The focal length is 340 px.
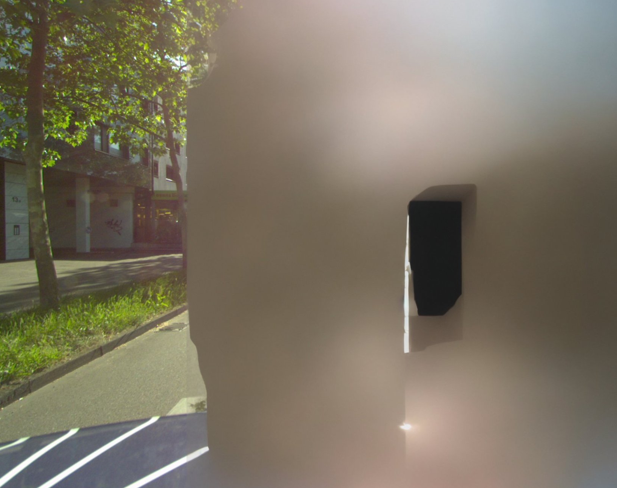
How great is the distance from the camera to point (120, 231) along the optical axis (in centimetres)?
2559

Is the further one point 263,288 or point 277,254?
point 277,254

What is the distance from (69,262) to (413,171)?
21.1 meters

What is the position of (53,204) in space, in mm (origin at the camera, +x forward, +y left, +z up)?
(25945, 16546, 2721)

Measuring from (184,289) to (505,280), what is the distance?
851 cm

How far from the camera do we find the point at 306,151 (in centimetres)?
2523

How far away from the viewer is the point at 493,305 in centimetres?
647

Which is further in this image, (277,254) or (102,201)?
(102,201)

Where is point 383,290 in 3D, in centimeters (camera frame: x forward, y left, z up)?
(866, -199, -117)

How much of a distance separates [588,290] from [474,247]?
265 inches

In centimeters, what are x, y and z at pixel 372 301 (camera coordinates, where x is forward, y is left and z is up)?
(763, -150, -128)

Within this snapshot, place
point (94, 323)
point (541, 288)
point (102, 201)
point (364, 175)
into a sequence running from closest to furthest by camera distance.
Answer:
point (94, 323), point (541, 288), point (102, 201), point (364, 175)

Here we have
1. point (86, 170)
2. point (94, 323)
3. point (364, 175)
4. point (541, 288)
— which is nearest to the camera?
point (94, 323)

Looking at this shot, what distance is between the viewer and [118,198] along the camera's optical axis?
25477mm

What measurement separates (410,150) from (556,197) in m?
11.9

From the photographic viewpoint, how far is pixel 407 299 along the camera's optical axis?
24.7 feet

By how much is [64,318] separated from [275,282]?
5967mm

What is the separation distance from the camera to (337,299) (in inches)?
319

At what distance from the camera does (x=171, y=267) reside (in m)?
15.3

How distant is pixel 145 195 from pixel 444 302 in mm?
23784

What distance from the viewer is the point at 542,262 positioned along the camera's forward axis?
8.43 meters

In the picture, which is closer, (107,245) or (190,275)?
(190,275)

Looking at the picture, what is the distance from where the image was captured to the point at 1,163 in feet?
54.5
